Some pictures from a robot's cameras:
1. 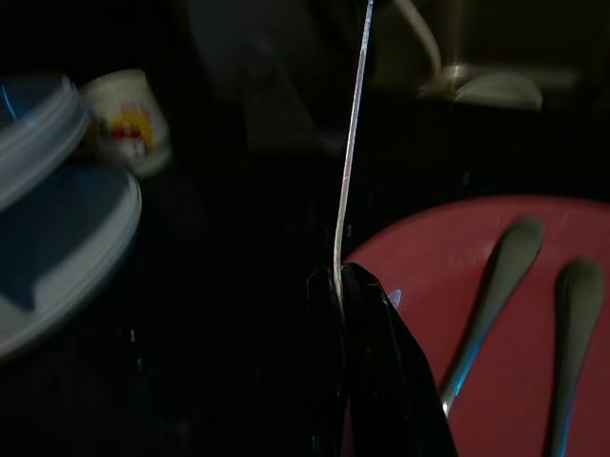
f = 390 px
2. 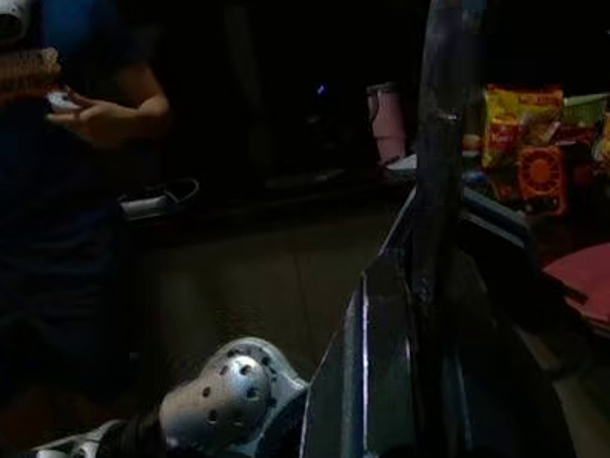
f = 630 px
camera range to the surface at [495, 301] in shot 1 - 0.188 meters
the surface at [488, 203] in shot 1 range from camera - 0.215 meters
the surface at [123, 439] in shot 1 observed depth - 0.197 meters
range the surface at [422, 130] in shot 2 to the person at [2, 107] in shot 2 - 1.277 meters
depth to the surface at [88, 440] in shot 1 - 0.202 meters
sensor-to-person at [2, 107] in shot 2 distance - 1.197 meters
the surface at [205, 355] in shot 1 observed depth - 0.221 meters
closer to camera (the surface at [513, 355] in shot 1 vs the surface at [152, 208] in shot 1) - the surface at [513, 355] in shot 1
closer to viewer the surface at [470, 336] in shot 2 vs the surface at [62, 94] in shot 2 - the surface at [470, 336] in shot 2
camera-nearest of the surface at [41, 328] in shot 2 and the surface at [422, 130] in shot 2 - the surface at [422, 130] in shot 2
